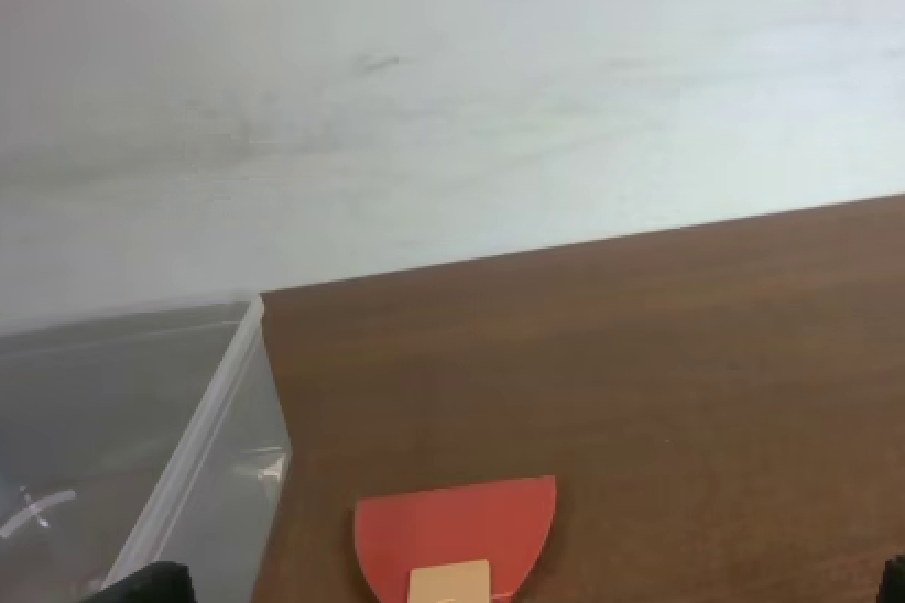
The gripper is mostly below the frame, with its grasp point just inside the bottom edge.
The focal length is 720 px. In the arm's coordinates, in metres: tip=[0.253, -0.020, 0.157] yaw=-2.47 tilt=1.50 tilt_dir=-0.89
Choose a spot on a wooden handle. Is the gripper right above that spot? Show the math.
Wooden handle: at (448, 588)
Spot straight below the gripper: below the picture
Error right in the picture ≈ -0.055 m
Error up in the picture ≈ 0.142 m
Picture right, in the arm's axes = (cos(yaw), sin(yaw)) = (cos(-2.47), sin(-2.47)) = (-0.783, -0.622)
Picture up, in the arm's axes = (-sin(yaw), cos(yaw)) = (0.622, -0.783)
Move = error right × picture right + error up × picture up = -0.055 × (-0.783, -0.622) + 0.142 × (0.622, -0.783) = (0.131, -0.077) m
New position = tip + move = (0.253, -0.020) + (0.131, -0.077) = (0.384, -0.097) m
Distance to move = √(0.131² + (-0.077)²) = 0.152 m
Lined up (within 0.02 m)? 0.152 ≥ 0.02, so no
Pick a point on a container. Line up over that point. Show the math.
Container: at (62, 452)
Spot straight below the gripper: below the picture
Error right in the picture ≈ -0.292 m
Error up in the picture ≈ 0.253 m
Picture right, in the arm's axes = (cos(yaw), sin(yaw)) = (cos(-2.47), sin(-2.47)) = (-0.783, -0.622)
Picture up, in the arm's axes = (-sin(yaw), cos(yaw)) = (0.622, -0.783)
Move = error right × picture right + error up × picture up = -0.292 × (-0.783, -0.622) + 0.253 × (0.622, -0.783) = (0.386, -0.016) m
New position = tip + move = (0.253, -0.020) + (0.386, -0.016) = (0.639, -0.036) m
Distance to move = √(0.386² + (-0.016)²) = 0.386 m
Lined up before the move (within 0.02 m)? 0.386 ≥ 0.02, so no
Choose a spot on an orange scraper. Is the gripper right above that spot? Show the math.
Orange scraper: at (448, 542)
Spot straight below the gripper: below the picture
Error right in the picture ≈ -0.059 m
Error up in the picture ≈ 0.171 m
Picture right, in the arm's axes = (cos(yaw), sin(yaw)) = (cos(-2.47), sin(-2.47)) = (-0.783, -0.622)
Picture up, in the arm's axes = (-sin(yaw), cos(yaw)) = (0.622, -0.783)
Move = error right × picture right + error up × picture up = -0.059 × (-0.783, -0.622) + 0.171 × (0.622, -0.783) = (0.153, -0.097) m
New position = tip + move = (0.253, -0.020) + (0.153, -0.097) = (0.406, -0.117) m
Distance to move = √(0.153² + (-0.097)²) = 0.181 m
Lined up (within 0.02 m)? 0.181 ≥ 0.02, so no
